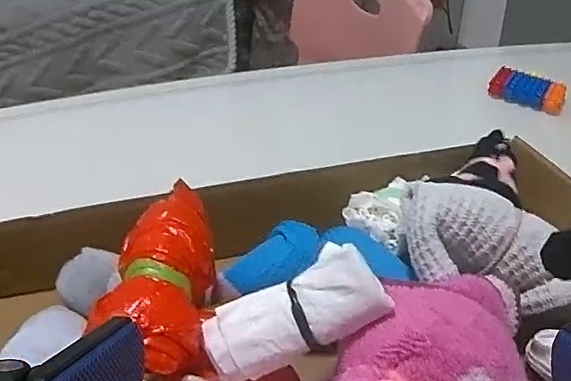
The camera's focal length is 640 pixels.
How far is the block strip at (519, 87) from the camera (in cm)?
57.5
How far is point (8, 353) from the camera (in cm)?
21.2
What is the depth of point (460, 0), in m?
1.664
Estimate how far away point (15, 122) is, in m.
0.440
